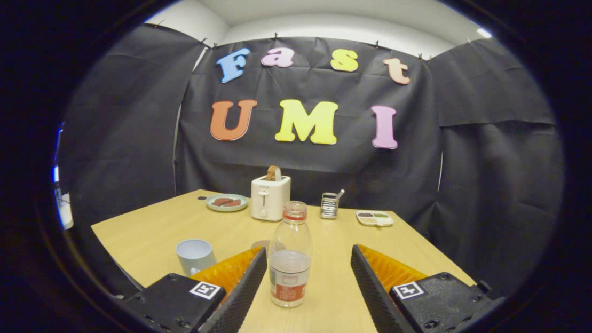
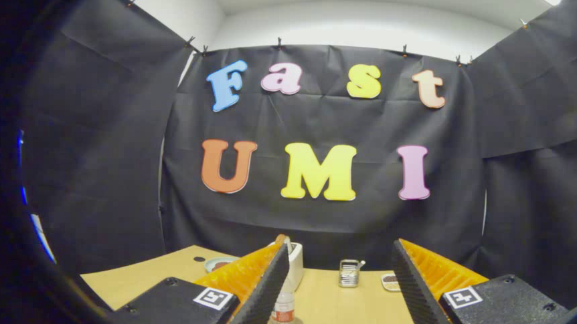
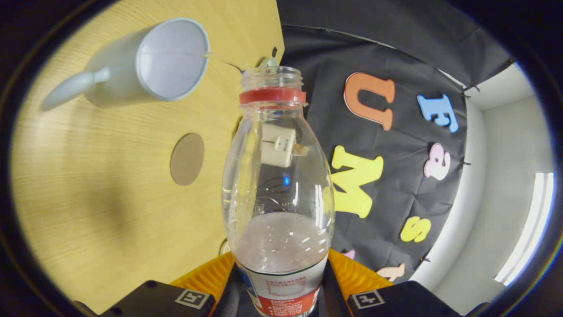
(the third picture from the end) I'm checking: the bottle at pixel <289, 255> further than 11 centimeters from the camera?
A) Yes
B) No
A
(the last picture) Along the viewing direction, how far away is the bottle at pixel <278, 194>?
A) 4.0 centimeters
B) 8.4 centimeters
B
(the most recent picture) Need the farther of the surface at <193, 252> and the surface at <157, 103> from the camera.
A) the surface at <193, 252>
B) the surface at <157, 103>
A
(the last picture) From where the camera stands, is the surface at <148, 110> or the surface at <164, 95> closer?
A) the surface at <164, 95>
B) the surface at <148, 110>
A
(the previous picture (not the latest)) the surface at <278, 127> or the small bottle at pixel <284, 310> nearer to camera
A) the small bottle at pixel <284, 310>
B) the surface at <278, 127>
A
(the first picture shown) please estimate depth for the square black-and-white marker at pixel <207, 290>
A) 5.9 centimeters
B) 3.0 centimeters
A
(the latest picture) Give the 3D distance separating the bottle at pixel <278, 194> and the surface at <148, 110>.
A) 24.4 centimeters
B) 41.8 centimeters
A
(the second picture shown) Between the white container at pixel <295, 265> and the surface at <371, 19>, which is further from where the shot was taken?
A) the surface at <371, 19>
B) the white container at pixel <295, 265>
A
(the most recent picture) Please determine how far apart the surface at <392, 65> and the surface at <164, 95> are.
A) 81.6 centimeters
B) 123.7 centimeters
B
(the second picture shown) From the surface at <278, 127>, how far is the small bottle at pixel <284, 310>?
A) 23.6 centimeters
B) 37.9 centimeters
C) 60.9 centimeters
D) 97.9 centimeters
D
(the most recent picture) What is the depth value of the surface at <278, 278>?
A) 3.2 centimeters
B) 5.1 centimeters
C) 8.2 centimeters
C
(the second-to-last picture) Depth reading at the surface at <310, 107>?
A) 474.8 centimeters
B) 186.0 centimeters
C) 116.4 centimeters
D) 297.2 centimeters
C
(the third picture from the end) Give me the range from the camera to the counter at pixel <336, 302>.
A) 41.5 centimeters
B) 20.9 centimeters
B
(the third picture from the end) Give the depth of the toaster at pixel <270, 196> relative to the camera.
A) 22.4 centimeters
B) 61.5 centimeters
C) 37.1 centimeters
B
